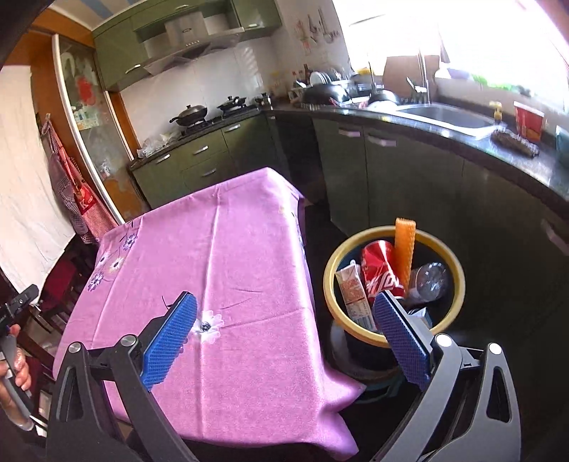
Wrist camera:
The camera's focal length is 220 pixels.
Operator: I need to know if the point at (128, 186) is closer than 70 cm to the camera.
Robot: No
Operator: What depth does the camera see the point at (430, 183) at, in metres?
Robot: Estimated at 0.499 m.
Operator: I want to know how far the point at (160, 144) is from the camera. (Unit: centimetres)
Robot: The point at (160, 144) sits about 172.9 cm away.
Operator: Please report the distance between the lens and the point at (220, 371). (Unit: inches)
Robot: Depth: 8.1 in.
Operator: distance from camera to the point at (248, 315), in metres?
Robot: Its depth is about 0.262 m.
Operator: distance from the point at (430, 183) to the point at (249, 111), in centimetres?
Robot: That's roughly 166.1 cm.
